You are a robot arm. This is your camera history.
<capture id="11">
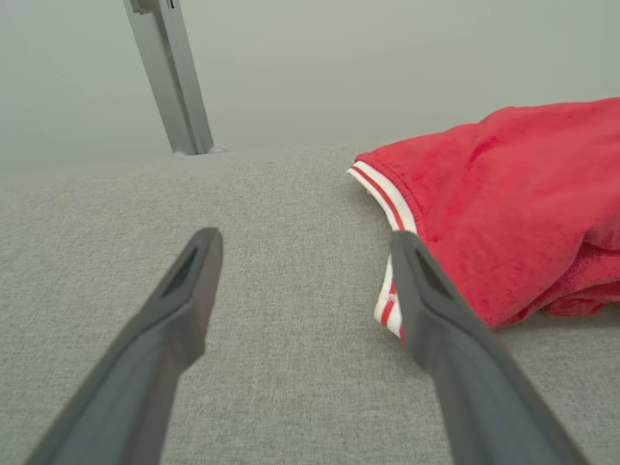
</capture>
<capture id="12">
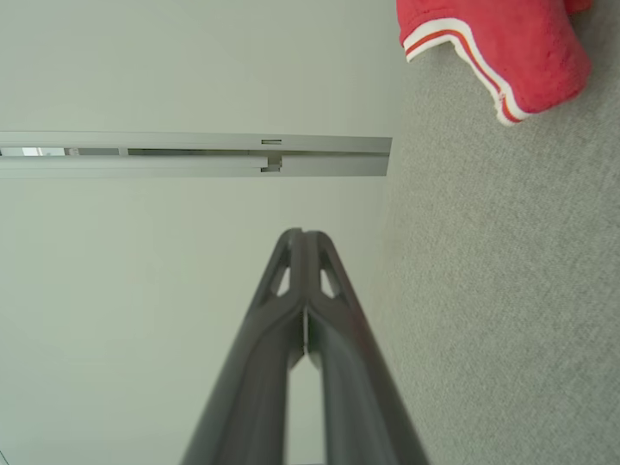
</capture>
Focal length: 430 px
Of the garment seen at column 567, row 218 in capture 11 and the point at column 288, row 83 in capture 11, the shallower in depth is the garment seen at column 567, row 218 in capture 11.
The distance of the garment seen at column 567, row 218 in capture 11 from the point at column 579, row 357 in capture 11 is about 7.1cm.
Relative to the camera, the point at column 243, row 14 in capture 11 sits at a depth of 60.4cm.
